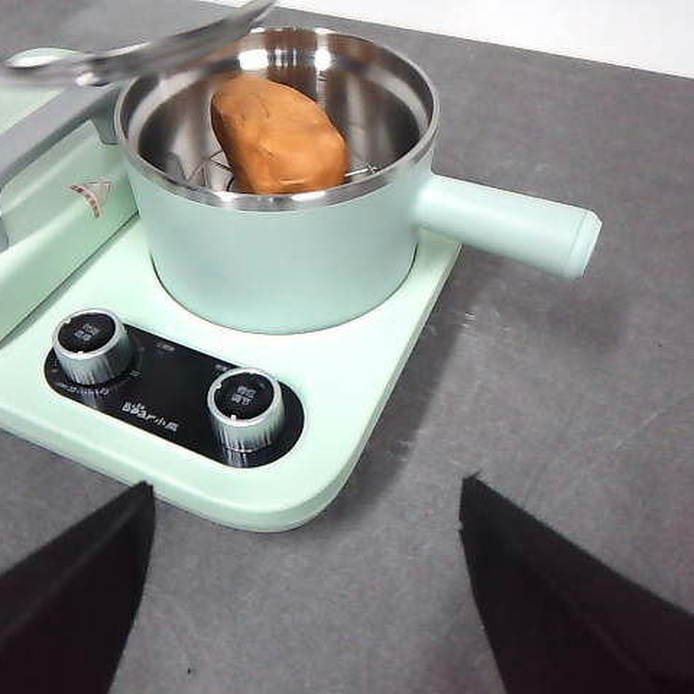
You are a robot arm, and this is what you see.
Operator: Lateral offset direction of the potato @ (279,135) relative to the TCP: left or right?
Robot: left
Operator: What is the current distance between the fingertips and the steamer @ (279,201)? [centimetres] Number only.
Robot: 17.7
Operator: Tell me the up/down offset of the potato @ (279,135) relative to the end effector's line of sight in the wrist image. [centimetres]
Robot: up by 5.3
